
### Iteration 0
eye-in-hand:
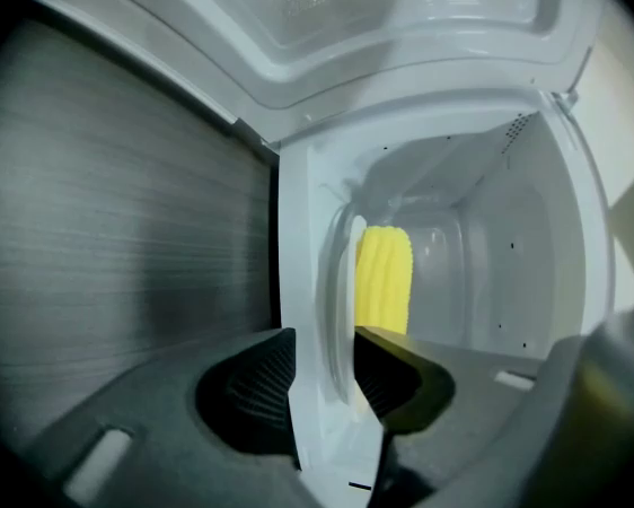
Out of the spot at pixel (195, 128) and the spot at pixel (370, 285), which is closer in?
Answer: The spot at pixel (195, 128), I think.

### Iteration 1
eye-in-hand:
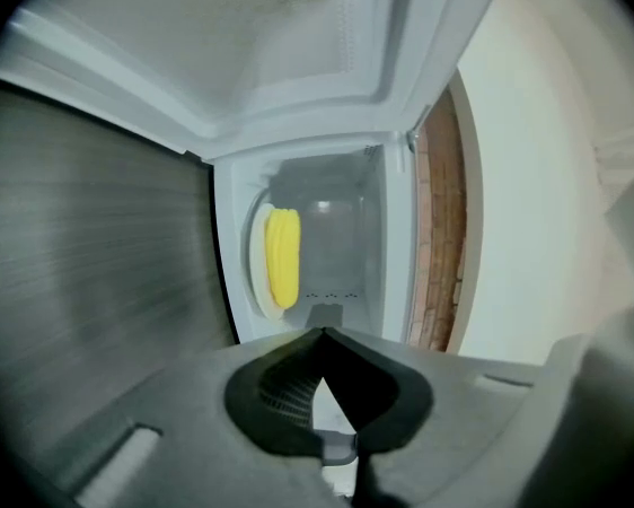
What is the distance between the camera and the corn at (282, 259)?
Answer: I'd estimate 23.6 cm.
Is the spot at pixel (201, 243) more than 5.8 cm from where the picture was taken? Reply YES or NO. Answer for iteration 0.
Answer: YES
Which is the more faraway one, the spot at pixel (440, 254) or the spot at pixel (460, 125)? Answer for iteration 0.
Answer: I think the spot at pixel (440, 254).
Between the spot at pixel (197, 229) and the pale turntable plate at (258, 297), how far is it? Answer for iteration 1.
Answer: Around 11.2 cm.
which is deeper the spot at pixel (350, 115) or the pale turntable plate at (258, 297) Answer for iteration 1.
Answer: I'd go with the pale turntable plate at (258, 297).
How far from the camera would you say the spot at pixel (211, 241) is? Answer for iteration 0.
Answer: Looks like 9.3 cm.
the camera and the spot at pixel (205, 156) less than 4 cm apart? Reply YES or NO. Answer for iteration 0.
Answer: NO
